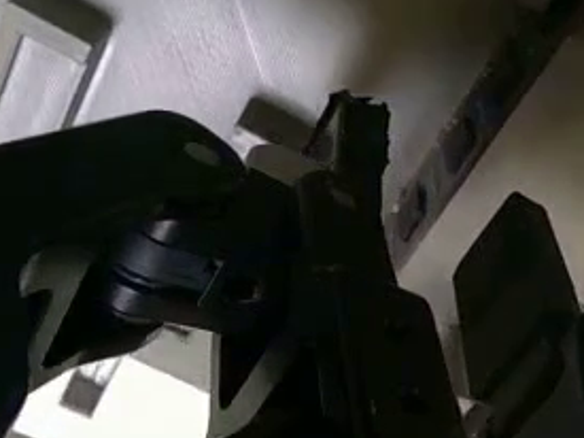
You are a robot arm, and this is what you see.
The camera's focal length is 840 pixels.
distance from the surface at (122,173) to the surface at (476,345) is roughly six centimetres
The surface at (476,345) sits thirteen centimetres from the camera.
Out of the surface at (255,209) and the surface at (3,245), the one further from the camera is the surface at (255,209).
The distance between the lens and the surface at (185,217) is eleven centimetres.
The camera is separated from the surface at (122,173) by ten centimetres.
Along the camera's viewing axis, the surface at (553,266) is twelve centimetres out.
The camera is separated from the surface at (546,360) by eleven centimetres.
